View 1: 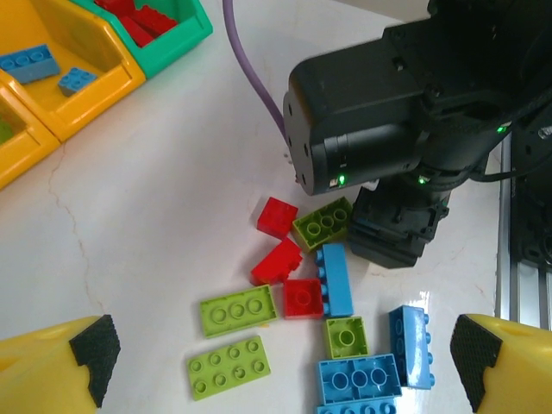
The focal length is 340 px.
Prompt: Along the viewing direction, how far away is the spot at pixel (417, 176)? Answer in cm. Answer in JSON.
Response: {"value_cm": 21.6}

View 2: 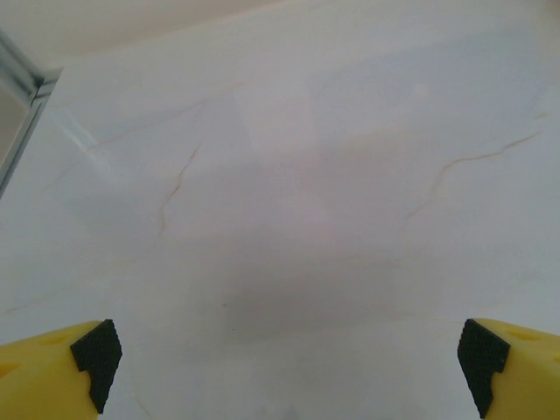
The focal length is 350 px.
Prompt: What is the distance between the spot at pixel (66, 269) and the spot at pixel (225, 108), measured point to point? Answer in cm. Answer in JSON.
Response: {"value_cm": 19.9}

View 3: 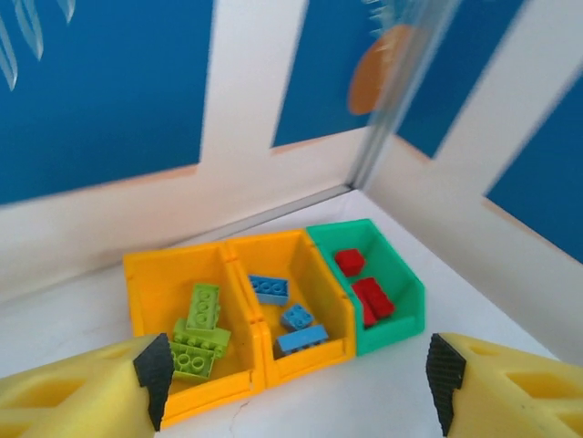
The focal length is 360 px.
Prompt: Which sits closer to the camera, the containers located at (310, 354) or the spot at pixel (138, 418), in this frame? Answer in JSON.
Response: {"value": "spot at pixel (138, 418)"}

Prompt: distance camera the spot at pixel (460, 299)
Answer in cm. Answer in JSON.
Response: {"value_cm": 60.2}

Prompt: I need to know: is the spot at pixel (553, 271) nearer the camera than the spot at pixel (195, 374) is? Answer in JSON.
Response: {"value": false}

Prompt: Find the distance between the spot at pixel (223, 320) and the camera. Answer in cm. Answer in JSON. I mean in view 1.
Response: {"value_cm": 28.9}

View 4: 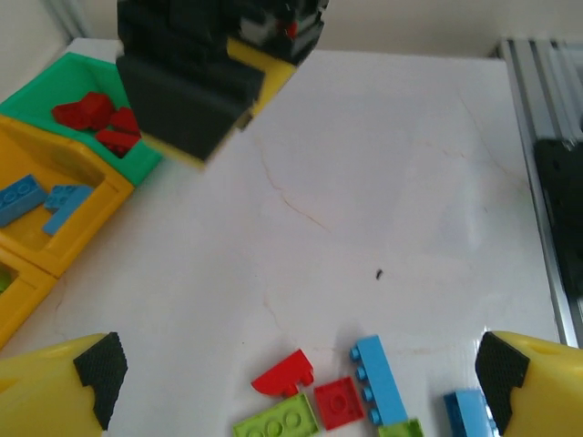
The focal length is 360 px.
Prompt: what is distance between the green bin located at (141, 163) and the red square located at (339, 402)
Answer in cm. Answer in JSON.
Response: {"value_cm": 31.9}

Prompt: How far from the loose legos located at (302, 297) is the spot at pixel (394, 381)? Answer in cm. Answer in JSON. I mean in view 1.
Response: {"value_cm": 9.8}

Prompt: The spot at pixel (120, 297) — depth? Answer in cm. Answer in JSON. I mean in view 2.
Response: {"value_cm": 24.6}

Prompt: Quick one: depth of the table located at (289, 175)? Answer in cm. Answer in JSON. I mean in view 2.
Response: {"value_cm": 27.3}

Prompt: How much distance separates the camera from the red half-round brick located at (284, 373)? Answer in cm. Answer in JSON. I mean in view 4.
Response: {"value_cm": 28.3}

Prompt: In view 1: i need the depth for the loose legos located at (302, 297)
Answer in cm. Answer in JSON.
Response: {"value_cm": 29.7}

